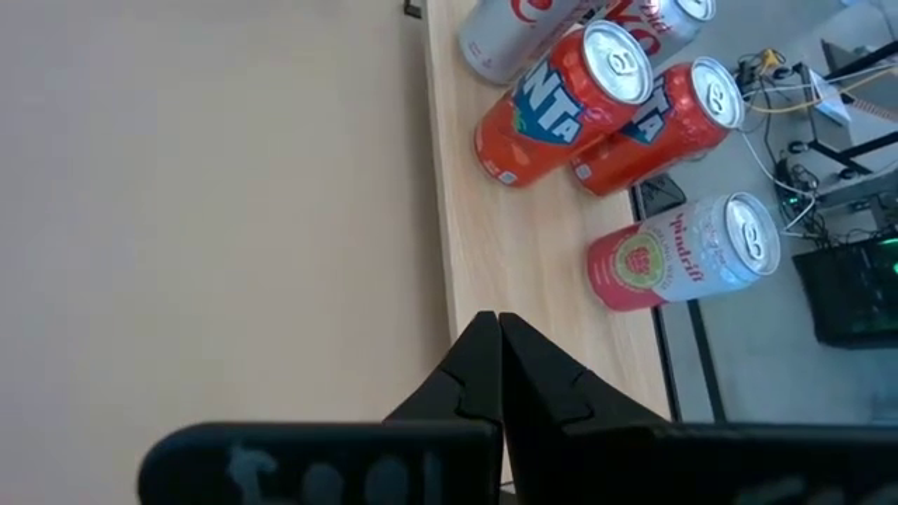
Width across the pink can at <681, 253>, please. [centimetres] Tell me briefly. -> For the pink can at <681, 253>, the width is 6.1 centimetres.
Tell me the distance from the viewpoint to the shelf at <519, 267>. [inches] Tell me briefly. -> The shelf at <519, 267> sits 13.8 inches from the camera.
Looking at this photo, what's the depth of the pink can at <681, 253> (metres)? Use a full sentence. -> Looking through the camera, the pink can at <681, 253> is about 0.294 metres away.
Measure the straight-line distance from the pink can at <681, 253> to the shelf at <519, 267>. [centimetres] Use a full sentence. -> The real-world distance between the pink can at <681, 253> and the shelf at <519, 267> is approximately 11.2 centimetres.
